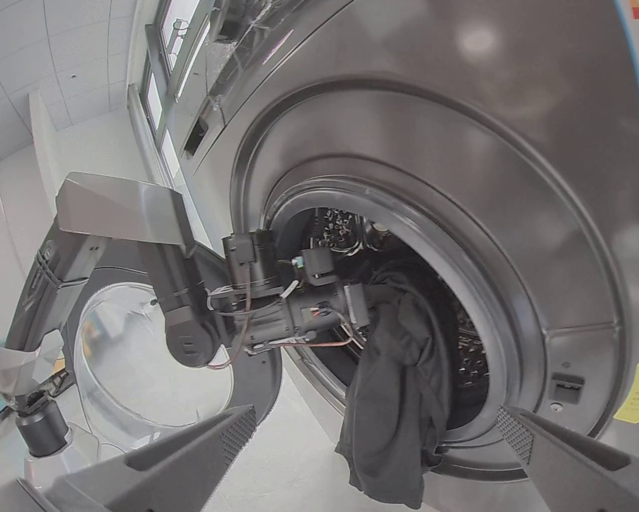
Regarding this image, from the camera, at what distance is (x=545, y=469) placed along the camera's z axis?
4.5 centimetres

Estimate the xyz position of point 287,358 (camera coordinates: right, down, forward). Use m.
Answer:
(-0.064, 0.192, 0.477)

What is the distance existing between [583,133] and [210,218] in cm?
47.2

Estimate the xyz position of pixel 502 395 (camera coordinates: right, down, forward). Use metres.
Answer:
(0.133, 0.104, 0.146)

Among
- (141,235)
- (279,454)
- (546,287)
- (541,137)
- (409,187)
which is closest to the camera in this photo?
(541,137)

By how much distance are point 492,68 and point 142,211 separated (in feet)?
0.877

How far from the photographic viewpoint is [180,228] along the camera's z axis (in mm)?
242

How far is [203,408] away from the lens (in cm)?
41.3

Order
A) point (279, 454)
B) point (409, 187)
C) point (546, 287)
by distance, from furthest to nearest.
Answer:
point (279, 454) > point (409, 187) > point (546, 287)

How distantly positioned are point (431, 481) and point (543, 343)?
345 mm

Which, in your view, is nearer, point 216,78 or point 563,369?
point 563,369

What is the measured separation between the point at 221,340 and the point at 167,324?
57mm

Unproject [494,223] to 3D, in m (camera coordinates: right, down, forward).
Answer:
(0.088, -0.018, 0.113)

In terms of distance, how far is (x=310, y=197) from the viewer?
21.7 cm

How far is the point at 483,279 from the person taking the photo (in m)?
0.131

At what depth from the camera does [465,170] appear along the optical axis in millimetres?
113

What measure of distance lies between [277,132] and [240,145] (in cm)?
6.7

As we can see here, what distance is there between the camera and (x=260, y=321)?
0.252 metres

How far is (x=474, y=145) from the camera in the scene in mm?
103

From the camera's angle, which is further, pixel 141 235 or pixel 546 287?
pixel 141 235

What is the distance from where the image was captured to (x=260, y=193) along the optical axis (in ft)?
0.931

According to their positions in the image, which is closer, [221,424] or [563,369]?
[221,424]

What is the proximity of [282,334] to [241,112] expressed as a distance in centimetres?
21.5
